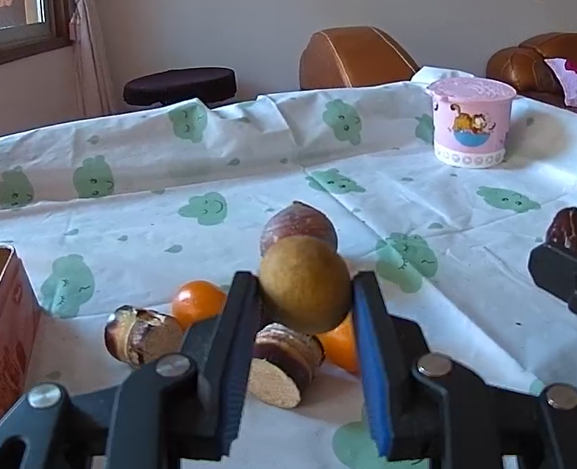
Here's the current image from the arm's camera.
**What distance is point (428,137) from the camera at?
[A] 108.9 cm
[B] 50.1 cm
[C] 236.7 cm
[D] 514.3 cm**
[B]

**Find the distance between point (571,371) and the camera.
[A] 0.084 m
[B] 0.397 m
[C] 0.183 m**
[C]

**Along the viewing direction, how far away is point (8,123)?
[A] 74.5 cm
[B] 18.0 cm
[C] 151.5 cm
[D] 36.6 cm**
[C]

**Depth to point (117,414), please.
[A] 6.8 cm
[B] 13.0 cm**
[A]

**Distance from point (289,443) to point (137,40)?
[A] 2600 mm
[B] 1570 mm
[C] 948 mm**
[A]

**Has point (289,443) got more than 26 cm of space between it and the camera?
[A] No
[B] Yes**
[A]

